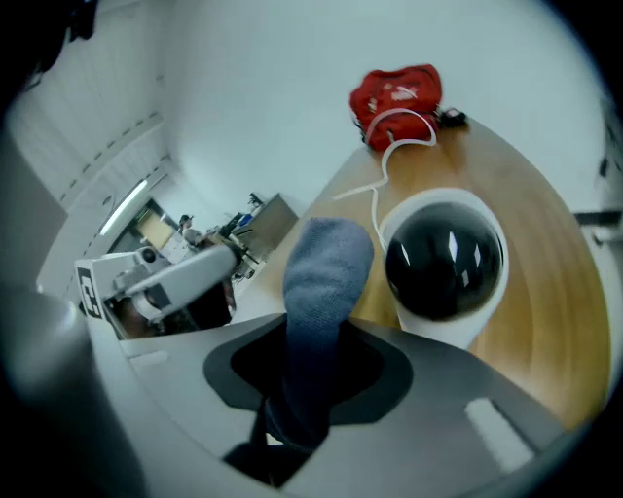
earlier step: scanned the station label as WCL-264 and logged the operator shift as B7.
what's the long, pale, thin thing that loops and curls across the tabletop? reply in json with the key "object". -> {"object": "white cable"}
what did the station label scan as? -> the station label scanned as WCL-264.
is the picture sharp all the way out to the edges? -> no, it's a fisheye view that gets blurry and dark toward the edges.
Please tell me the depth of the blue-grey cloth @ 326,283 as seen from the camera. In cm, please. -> approximately 9.1 cm
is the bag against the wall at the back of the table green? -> no, the bag at the back of the table is red.
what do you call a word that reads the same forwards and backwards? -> it's called a palindrome.
